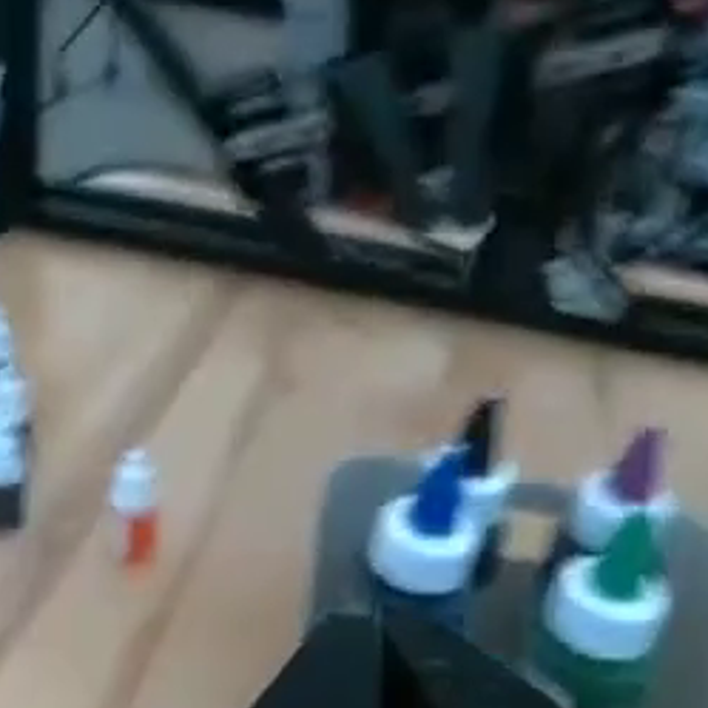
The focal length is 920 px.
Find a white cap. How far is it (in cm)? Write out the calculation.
Location: (416, 561)
Edge pixels: (374, 533), (473, 566)
Size in the image = √((473 - 374)² + (566 - 533)²) = 104 px
Physical size ≈ 2.9 cm
Distance = focal length × physical size / size in the image = 920 × 2.9 / 104 = 25.7 cm
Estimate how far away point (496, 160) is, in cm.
34.3
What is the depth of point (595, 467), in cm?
49.3
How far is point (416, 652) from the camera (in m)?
0.088
